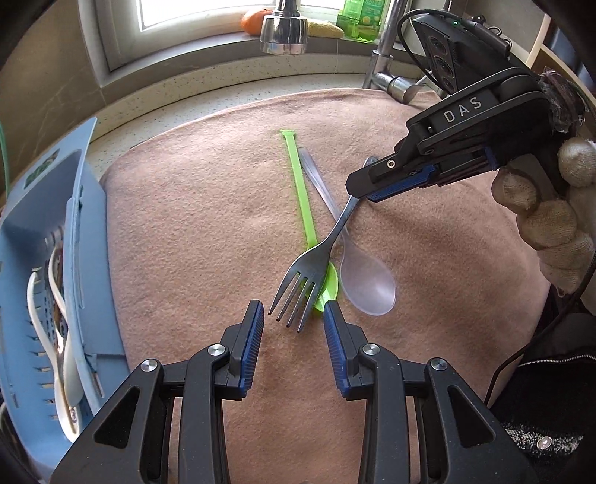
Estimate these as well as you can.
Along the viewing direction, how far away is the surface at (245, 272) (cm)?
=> It's 14.5 centimetres away.
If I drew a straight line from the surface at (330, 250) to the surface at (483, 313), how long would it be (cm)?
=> Roughly 15.1 centimetres.
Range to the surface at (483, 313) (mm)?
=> 143 millimetres.
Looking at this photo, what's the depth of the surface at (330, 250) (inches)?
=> Somewhere near 6.0 inches.
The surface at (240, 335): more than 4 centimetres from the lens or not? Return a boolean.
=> True
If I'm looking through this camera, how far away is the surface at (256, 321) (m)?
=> I'd say 0.100 metres.
